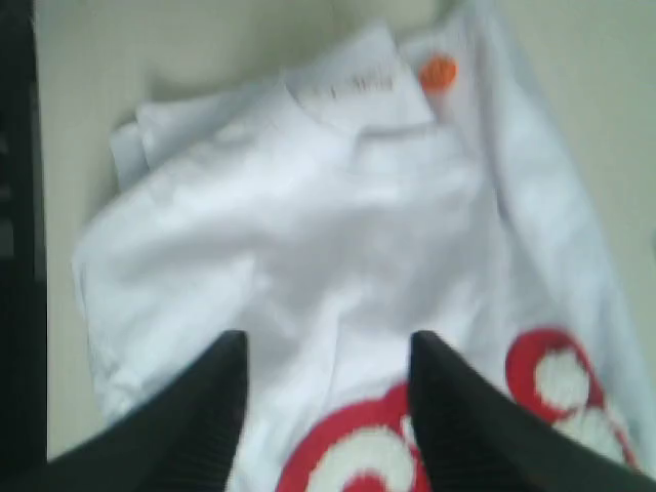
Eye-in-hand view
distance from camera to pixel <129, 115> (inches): 12
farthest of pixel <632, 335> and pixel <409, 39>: pixel <409, 39>
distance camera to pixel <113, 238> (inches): 10
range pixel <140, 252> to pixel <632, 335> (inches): 9
